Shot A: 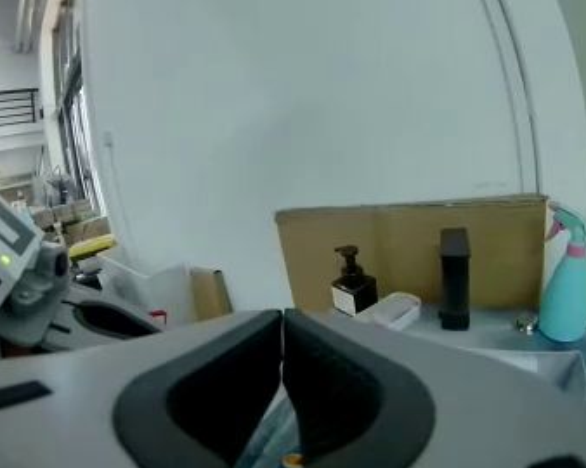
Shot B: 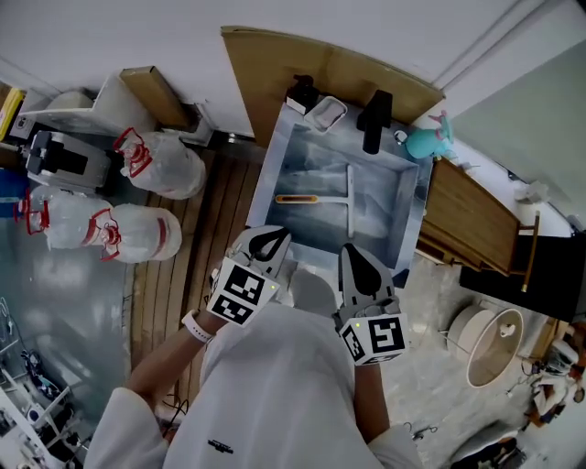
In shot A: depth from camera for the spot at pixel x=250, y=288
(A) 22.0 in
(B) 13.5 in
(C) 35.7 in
C
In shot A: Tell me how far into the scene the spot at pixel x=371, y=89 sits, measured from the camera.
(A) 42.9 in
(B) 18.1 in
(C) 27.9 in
B
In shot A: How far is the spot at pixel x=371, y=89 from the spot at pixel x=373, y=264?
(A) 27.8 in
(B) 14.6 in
B
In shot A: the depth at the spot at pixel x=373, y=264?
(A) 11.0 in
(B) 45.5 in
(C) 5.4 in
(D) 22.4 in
D
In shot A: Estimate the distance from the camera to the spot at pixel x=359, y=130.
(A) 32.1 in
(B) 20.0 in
B
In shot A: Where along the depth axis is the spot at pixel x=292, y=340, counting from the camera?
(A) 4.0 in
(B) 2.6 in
A
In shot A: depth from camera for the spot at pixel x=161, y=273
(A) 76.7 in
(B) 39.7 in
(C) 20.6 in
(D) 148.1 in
B
